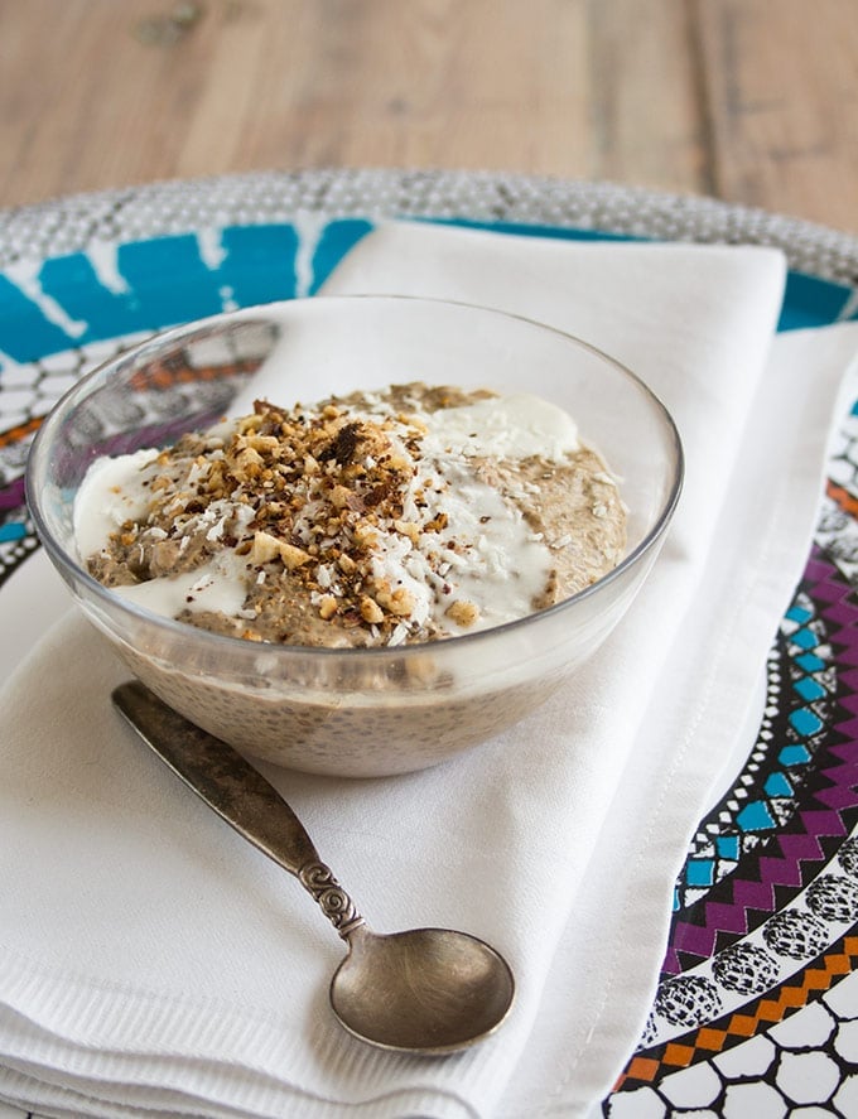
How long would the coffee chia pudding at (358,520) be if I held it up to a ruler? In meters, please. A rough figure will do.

I'd guess 0.11 m.

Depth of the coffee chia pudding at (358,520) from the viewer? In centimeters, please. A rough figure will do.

Estimated at 38 cm.

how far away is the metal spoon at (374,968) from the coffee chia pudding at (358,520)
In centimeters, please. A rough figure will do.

My estimate is 9 cm.

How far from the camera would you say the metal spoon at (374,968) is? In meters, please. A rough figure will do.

Estimated at 0.36 m.

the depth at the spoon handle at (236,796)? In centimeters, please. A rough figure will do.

39 cm or so.

